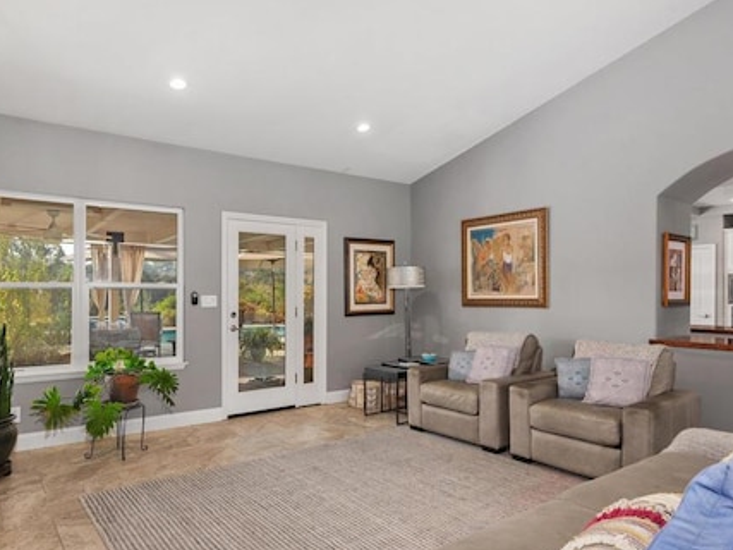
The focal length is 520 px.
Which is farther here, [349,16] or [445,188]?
[445,188]

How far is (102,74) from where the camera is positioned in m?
3.62

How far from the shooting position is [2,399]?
10.8ft

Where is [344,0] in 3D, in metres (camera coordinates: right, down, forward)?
(-0.15, -1.69, 3.28)

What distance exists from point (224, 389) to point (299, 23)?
332cm

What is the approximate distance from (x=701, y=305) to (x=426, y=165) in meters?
4.63

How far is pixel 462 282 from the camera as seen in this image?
579 centimetres

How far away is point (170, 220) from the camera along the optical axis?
4764 millimetres

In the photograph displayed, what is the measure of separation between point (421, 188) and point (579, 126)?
2.04m

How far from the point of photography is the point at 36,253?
410cm

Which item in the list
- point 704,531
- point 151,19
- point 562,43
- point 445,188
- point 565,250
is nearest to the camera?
point 704,531

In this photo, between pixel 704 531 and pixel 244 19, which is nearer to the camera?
pixel 704 531

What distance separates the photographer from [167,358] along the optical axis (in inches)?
184

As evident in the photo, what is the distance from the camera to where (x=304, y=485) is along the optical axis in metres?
3.35

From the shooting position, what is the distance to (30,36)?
3131 mm

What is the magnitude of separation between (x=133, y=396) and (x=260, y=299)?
1.71 meters

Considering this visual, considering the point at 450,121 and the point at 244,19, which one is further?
the point at 450,121

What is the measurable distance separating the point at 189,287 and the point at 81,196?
119 centimetres

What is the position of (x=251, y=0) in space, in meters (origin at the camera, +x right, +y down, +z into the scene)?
(-0.70, -1.63, 3.13)

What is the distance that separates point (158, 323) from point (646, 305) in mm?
4201

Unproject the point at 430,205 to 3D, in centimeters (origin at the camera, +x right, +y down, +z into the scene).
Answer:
(73, -81, 625)

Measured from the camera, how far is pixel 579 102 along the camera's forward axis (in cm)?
477

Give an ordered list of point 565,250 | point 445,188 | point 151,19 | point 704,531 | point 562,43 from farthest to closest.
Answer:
point 445,188
point 565,250
point 562,43
point 151,19
point 704,531
